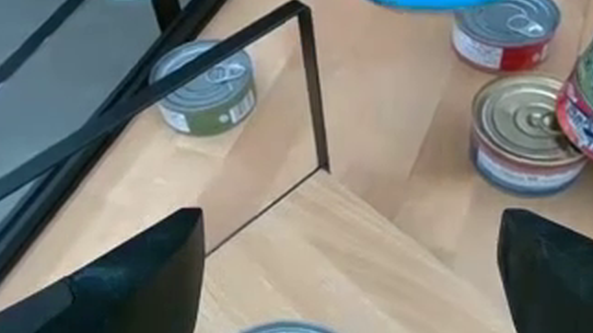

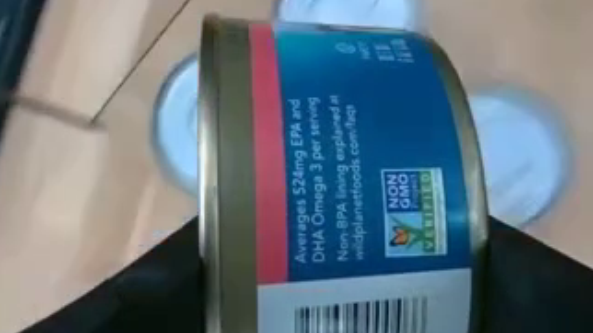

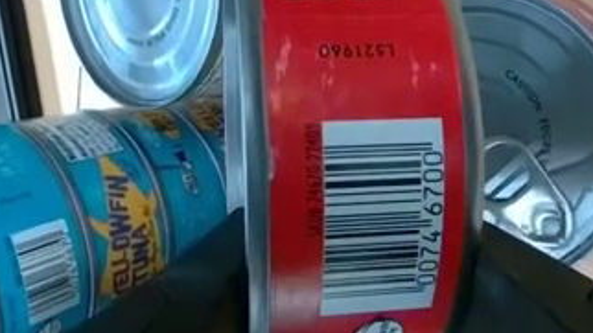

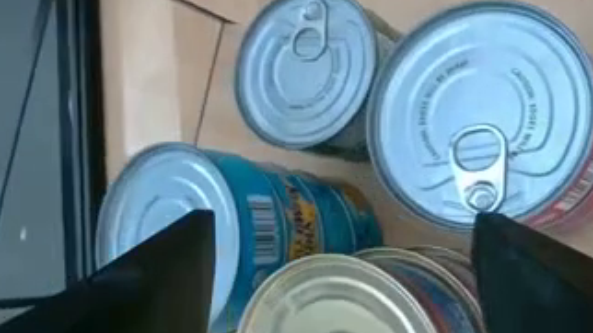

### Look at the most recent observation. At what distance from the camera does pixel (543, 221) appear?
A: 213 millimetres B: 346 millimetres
A

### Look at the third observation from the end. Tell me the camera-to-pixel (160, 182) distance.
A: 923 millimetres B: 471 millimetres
B

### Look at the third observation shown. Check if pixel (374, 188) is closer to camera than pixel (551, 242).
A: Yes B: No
A

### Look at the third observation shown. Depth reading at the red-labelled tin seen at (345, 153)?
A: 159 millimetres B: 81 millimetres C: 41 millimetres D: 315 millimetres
B

